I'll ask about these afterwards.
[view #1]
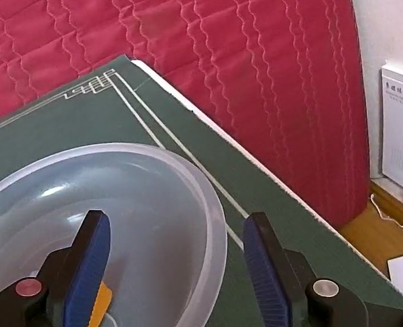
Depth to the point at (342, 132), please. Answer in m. 0.81 m
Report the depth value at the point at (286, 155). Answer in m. 0.75 m
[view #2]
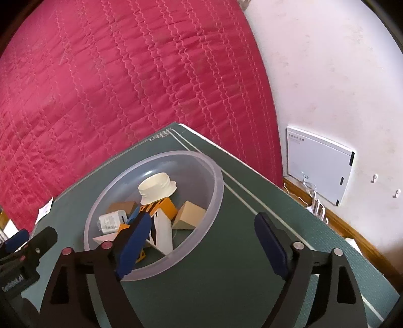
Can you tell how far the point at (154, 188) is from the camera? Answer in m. 0.21 m
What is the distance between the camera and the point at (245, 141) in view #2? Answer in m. 0.69 m
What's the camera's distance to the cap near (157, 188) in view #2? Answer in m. 0.21 m
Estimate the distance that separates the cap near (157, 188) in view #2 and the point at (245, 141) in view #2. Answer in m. 0.57 m
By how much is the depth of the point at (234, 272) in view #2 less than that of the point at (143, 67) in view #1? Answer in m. 0.36 m
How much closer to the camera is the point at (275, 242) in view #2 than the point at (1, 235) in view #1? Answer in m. 0.17 m
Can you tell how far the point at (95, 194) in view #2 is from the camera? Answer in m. 0.33 m
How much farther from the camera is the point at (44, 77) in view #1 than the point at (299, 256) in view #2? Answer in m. 0.44 m
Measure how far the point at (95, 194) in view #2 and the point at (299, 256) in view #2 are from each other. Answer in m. 0.42 m
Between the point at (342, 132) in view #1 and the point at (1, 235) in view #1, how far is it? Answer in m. 0.76 m
